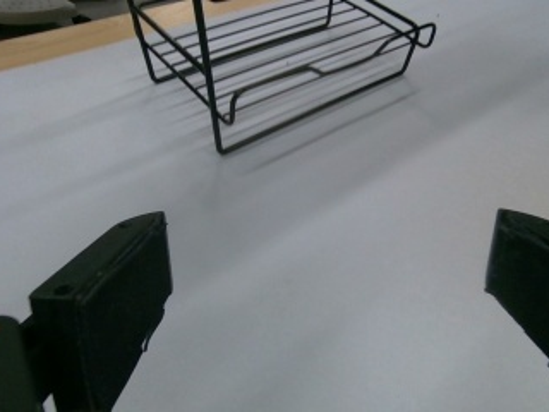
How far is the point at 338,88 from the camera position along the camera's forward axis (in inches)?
12.59

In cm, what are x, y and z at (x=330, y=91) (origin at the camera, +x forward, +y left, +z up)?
(31.6, -4.8, 9.7)

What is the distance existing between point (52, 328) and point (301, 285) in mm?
150

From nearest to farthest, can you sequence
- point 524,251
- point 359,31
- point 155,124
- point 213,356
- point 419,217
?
point 524,251 → point 213,356 → point 419,217 → point 155,124 → point 359,31

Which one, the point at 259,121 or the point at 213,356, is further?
the point at 259,121

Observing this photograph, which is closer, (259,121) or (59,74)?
(259,121)

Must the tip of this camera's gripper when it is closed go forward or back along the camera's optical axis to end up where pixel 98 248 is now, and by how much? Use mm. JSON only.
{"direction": "back", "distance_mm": 36}

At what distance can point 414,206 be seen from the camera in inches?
9.40

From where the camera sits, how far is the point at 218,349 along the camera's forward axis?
0.180 meters

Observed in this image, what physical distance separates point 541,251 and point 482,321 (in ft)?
0.459

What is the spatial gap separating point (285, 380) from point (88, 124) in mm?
228

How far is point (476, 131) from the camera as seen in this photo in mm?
290

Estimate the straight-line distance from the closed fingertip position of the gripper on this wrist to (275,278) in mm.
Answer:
98

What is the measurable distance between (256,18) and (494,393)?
386 mm

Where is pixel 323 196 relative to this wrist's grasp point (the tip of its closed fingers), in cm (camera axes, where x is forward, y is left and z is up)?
(12.9, -1.8, 1.4)

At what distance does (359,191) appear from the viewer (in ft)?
0.807

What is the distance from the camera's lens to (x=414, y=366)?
6.93 inches

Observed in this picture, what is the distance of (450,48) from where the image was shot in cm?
37.3

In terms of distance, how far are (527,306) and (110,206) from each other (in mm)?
220

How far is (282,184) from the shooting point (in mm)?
248

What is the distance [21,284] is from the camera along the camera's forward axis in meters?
0.199

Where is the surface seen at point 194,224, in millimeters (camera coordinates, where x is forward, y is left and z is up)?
(226, 48, -11)

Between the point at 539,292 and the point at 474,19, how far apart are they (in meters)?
0.451

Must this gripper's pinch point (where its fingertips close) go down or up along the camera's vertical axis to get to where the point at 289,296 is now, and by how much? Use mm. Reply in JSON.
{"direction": "down", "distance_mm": 40}

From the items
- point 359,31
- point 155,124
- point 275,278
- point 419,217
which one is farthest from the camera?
point 359,31

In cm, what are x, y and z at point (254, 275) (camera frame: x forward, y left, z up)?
(20.6, 1.1, -3.8)
